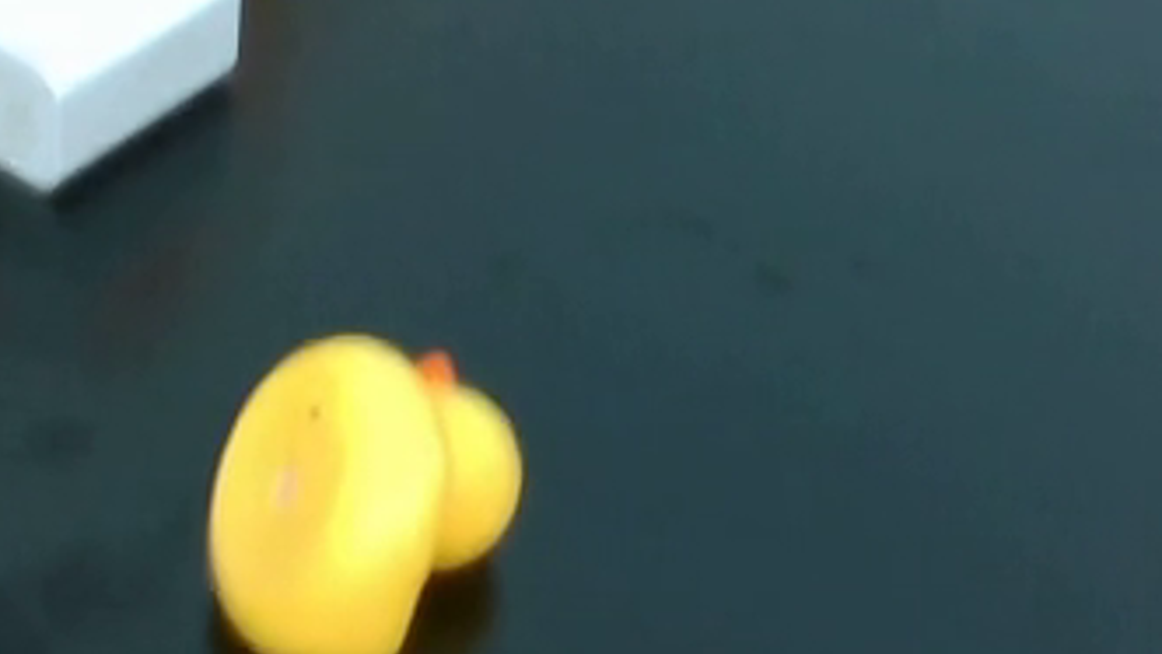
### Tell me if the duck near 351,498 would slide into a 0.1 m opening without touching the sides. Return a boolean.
True

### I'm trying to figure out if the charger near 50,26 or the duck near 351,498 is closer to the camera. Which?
The duck.

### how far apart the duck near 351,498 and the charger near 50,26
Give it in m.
0.137 m.

